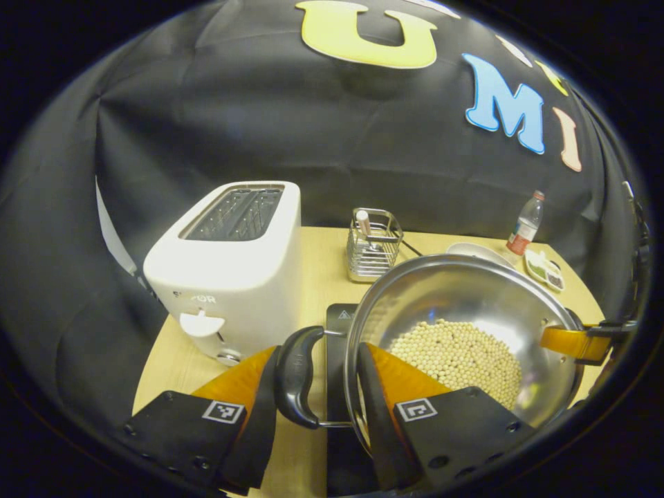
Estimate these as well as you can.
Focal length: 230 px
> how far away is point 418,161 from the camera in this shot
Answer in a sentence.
From where the picture was taken, point 418,161 is about 445 millimeters away.
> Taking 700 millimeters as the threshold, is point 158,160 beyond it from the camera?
no
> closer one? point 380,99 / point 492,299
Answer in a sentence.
Looking at point 380,99 and point 492,299, the camera sits closer to point 492,299.
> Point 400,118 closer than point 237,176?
yes
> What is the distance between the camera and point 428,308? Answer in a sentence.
The camera is separated from point 428,308 by 230 millimeters.
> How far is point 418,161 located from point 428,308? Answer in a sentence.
The direct distance between point 418,161 and point 428,308 works out to 383 millimeters.
